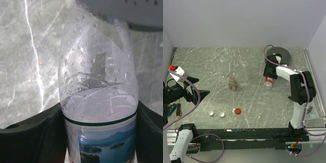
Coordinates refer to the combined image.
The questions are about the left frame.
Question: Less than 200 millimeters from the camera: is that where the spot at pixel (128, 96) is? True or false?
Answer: true

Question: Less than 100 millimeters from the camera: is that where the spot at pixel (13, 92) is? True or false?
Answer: false

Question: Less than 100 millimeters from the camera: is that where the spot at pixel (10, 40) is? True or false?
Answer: false

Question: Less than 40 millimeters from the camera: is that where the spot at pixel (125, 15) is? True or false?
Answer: false

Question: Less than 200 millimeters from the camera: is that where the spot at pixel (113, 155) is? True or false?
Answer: true

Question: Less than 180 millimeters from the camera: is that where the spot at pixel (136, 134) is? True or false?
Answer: true

